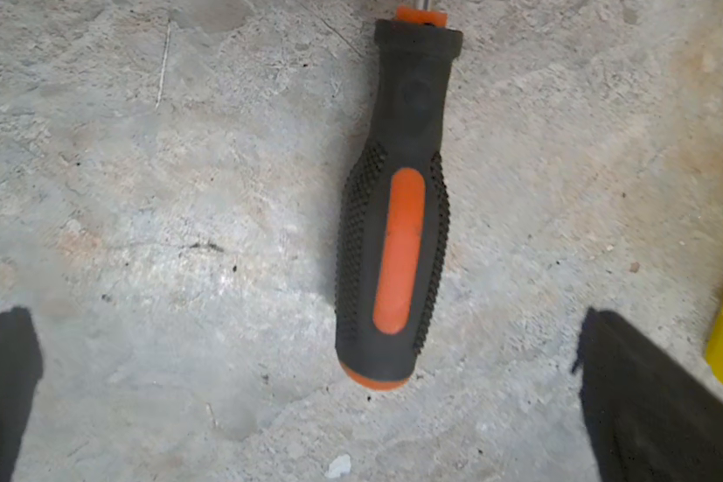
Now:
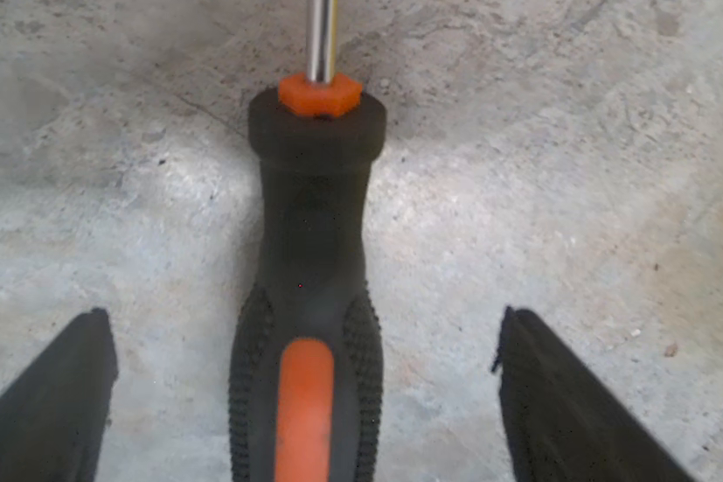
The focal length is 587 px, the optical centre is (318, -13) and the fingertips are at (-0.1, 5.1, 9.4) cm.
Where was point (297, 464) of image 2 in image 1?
[398, 256]
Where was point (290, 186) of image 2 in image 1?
[405, 70]
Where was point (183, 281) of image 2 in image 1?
[305, 157]
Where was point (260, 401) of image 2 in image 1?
[375, 211]
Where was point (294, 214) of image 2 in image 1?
[401, 93]
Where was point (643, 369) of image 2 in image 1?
[615, 281]
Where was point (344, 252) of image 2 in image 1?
[432, 123]
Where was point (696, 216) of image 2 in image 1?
[650, 158]
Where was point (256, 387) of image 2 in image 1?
[373, 202]
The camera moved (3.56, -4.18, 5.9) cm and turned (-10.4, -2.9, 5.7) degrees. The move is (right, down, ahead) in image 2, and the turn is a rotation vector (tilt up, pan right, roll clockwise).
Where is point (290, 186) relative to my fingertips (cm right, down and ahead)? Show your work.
Same point in image 1: (405, 70)
Lens distortion: small
Without the rotation = (405, 70) rotated by (10.4, 2.9, -5.7) degrees = (437, -47)
Parallax in y = -47 − 186 = -233 px
Pixels from centre = -47 − (-13) = -34 px
Depth = (focal length × move down − pixels from centre × move ahead) / parallax = (587 × (-4.18) − (-34) × 5.9) / (-233) = (-2453.66 − (-200.6)) / (-233) = -2253.06 / (-233) = 9.7 cm
Right of the camera ≈ -0.5 cm
Down from the camera ≈ 3.1 cm
From the fingertips = (right, down, depth) − fingertips = (-0.5, 3.1, 9.7) − (-0.1, 5.1, 9.4) = (-0.4, -2.0, 0.3) cm
If I closed now, would that point be between the fingertips? maybe
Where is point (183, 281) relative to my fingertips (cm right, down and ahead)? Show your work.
Same point in image 1: (305, 157)
Lens distortion: small
Without the rotation = (305, 157) rotated by (10.4, 2.9, -5.7) degrees = (346, 45)
Parallax in y = 45 − 281 = -236 px
Pixels from centre = 45 − (-13) = 58 px
Depth = (focal length × move down − pixels from centre × move ahead) / parallax = (587 × (-4.18) − 58 × 5.9) / (-236) = (-2453.66 − 342.2) / (-236) = -2795.86 / (-236) = 11.8 cm
Right of the camera ≈ -2.7 cm
Down from the camera ≈ 5.5 cm
From the fingertips = (right, down, depth) − fingertips = (-2.7, 5.5, 11.8) − (-0.1, 5.1, 9.4) = (-2.6, 0.4, 2.4) cm
If I closed now, would that point be between the fingertips? no
